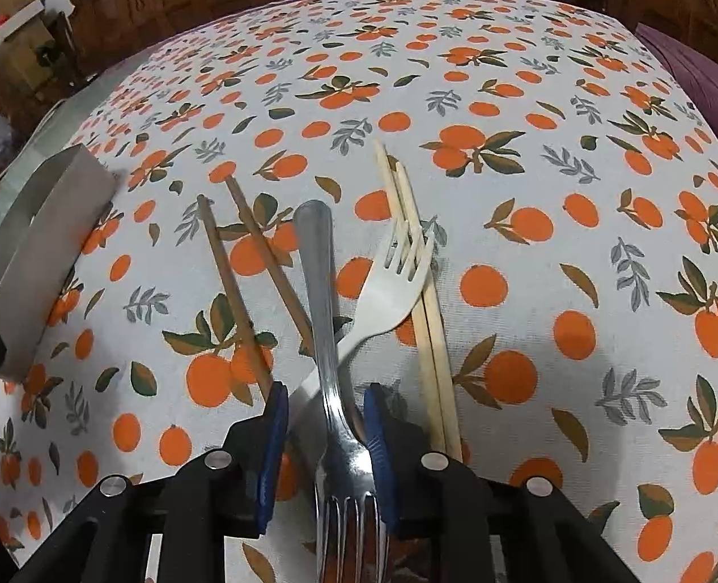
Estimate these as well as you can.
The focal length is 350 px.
- Where in the image do you see the white plastic fork, and how far from the camera (in centimeters)?
- (383, 290), 15 centimeters
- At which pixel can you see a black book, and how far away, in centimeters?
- I can't answer that: there isn't a black book in the photo.
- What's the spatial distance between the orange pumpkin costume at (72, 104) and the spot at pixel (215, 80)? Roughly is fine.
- No orange pumpkin costume in view, so I can't say.
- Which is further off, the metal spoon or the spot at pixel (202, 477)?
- I don't see the metal spoon anywhere in the frame.
